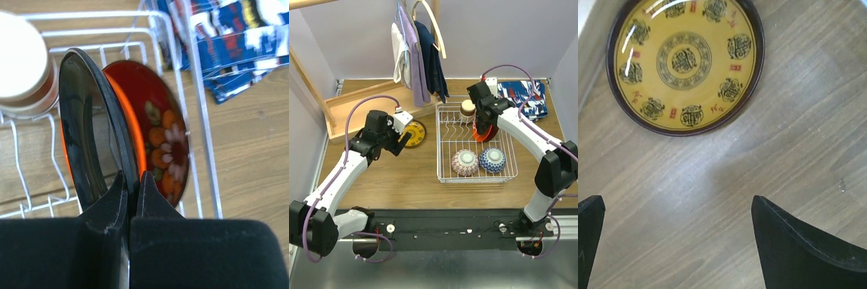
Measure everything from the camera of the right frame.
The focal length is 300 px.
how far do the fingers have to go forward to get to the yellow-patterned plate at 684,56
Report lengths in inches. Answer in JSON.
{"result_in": 7.2}
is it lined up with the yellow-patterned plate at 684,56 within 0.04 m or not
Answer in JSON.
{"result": true}
